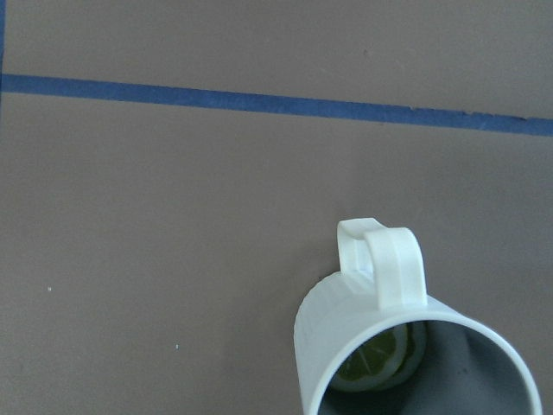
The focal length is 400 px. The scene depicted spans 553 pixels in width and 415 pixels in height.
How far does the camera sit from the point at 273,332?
9.10 inches

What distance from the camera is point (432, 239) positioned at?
0.232 m

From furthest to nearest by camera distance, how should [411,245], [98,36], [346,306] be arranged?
[98,36]
[346,306]
[411,245]

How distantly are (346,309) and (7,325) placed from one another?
0.190 metres

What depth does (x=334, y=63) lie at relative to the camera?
225 millimetres

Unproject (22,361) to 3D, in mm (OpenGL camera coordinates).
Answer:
(-145, -86, -227)

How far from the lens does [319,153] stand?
0.227 meters

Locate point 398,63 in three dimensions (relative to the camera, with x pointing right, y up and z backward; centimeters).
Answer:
(6.9, 8.2, -22.6)

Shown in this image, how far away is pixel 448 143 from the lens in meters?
0.229

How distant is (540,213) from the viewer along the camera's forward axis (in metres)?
0.233

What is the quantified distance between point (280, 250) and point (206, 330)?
0.062 m

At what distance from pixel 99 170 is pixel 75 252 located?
48 millimetres

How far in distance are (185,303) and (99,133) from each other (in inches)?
4.18

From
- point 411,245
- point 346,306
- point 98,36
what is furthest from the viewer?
point 98,36

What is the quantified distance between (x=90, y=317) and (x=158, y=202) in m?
0.076

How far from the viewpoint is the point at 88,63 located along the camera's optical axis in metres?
0.221

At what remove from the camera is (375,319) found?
165 mm

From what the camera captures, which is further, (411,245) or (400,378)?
(400,378)

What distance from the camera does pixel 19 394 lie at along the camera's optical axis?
0.228 metres

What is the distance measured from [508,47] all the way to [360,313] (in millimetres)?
175

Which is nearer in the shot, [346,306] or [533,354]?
[346,306]

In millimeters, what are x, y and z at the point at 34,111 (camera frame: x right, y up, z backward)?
(-134, 55, -221)
